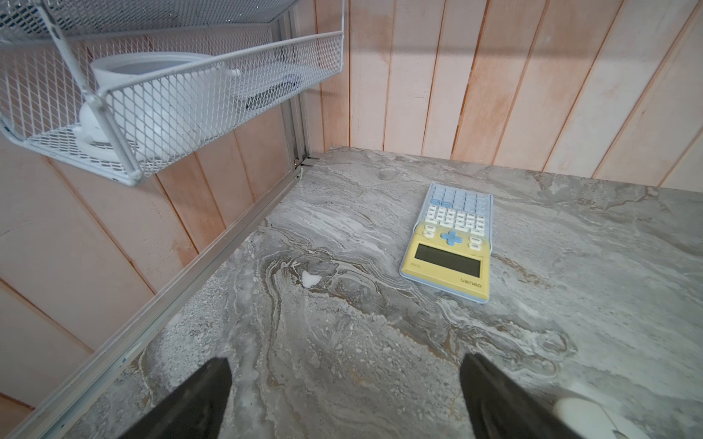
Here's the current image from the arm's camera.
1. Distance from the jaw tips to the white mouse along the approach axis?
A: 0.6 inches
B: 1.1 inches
A: 0.6 inches
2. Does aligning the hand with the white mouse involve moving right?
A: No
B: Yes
B: Yes
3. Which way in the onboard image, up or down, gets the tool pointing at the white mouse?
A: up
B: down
B: down
